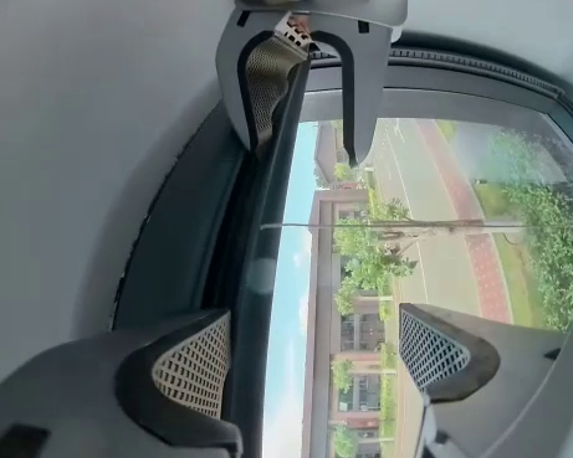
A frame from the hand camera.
| distance the spot at x=245, y=108 to the bar @ x=256, y=299 | 128 millimetres |
| camera-to-bar @ x=256, y=299 distance | 115 millimetres |
| additional distance the spot at x=266, y=252 beyond the spot at x=364, y=113 | 30 millimetres |
| the spot at x=257, y=87 z distance from camera | 116 millimetres |
